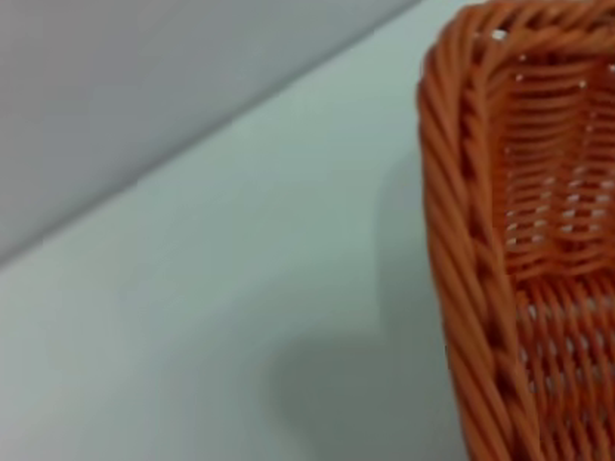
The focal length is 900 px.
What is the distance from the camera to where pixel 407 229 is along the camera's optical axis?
1.213ft

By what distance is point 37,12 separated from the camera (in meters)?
0.316

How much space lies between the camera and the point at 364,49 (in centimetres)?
41.9

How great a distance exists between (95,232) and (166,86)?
0.252 ft

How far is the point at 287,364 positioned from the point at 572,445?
0.364ft

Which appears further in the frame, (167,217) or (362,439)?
(167,217)

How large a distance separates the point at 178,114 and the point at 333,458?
16.4cm

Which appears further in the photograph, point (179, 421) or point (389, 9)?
point (389, 9)

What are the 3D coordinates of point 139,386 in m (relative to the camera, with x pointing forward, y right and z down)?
(0.365, -0.068, 0.063)

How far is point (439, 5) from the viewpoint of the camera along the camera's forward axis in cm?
42.3

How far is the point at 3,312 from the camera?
1.307 ft

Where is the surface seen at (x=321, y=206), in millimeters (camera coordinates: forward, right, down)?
(384, 6, -10)

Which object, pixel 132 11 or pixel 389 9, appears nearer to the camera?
pixel 132 11

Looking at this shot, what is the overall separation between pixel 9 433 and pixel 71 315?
0.178ft

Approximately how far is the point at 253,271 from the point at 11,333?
0.110m

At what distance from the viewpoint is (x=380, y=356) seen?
1.137ft

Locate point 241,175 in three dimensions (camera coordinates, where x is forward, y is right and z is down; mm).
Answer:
(403, -29, -25)

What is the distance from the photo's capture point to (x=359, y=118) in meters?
0.401

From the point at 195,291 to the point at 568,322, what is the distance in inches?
5.96

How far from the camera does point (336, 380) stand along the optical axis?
34.6 centimetres

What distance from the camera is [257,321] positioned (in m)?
0.366
